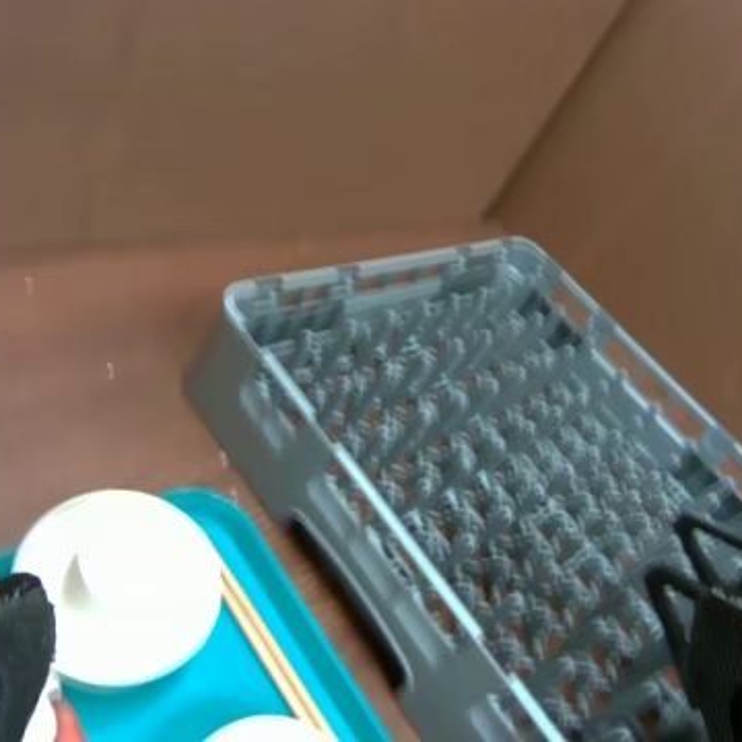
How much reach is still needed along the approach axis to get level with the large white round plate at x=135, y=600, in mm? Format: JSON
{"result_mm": 198}
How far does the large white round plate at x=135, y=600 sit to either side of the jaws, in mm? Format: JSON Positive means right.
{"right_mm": -128}
